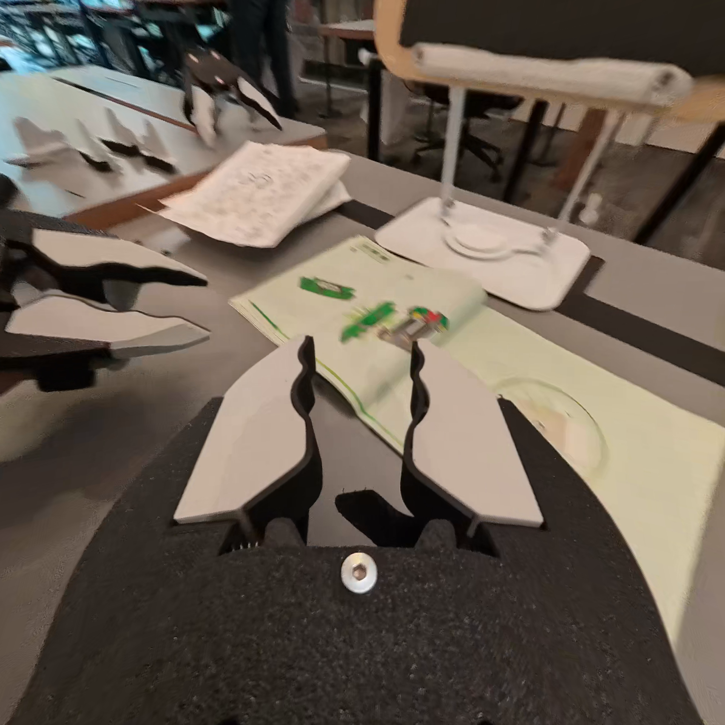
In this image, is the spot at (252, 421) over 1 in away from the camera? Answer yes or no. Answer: yes
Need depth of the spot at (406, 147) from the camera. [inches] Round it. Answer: The depth is 101 in.
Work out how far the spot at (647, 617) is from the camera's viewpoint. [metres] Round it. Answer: It's roughly 0.05 m from the lens.
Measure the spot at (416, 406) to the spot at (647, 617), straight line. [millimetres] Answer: About 64 mm apart.
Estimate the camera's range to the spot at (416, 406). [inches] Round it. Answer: The camera is 4 in from the spot at (416, 406).
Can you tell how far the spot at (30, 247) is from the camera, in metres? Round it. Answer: 0.18 m, roughly.
